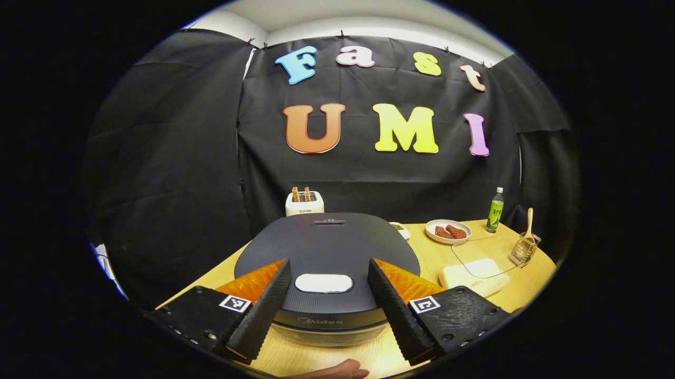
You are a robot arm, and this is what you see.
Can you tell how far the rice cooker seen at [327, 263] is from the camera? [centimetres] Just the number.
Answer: 16.8
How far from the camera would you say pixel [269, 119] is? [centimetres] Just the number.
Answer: 84.6
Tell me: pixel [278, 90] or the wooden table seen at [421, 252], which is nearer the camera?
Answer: wooden table seen at [421, 252]
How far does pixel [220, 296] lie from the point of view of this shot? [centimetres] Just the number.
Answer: 6.1
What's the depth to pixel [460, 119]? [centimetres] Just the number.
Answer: 73.5
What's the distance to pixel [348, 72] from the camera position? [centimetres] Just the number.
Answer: 78.4
